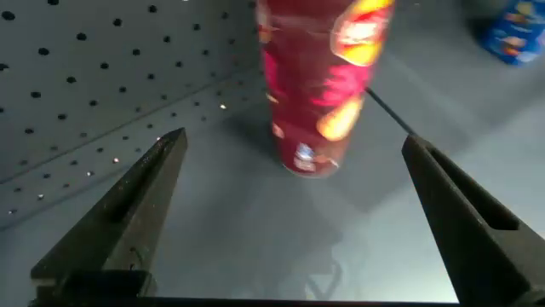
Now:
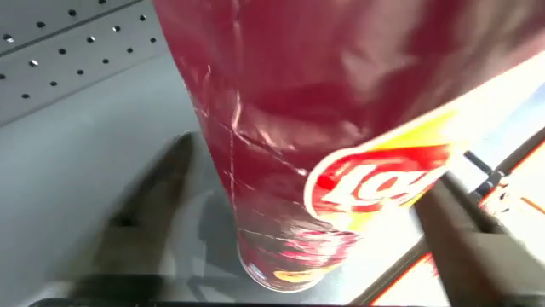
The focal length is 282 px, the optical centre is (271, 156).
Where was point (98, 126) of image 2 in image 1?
[178, 209]
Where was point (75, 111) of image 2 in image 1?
hidden
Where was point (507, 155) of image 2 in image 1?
out of view
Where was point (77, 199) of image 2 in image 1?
[162, 282]
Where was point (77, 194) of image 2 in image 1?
[162, 277]
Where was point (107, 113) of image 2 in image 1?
[186, 196]
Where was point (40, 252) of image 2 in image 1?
out of view
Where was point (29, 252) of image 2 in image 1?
out of view
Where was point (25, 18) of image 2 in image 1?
[131, 120]
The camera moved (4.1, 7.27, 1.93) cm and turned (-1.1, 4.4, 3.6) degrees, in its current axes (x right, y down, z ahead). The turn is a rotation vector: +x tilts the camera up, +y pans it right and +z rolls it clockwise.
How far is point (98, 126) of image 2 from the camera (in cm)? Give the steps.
In image 1: (178, 209)
Lens distortion: small
With the camera's turn undone = (178, 209) rotated by (1.1, -4.4, -3.6) degrees = (157, 211)
Disparity in y = 211 - 126 = 85 px
Pixels from centre = 211 - 156 = 55 px
Depth = (focal length * move down - pixels from centre * move ahead) / disparity = (282 * 7.27 - 55 * 1.93) / 85 = (2050.14 - 106.15) / 85 = 1943.99 / 85 = 22.9 cm
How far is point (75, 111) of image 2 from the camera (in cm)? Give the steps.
In image 1: hidden, so can't triangulate
Depth by eye ~ 23.4 cm
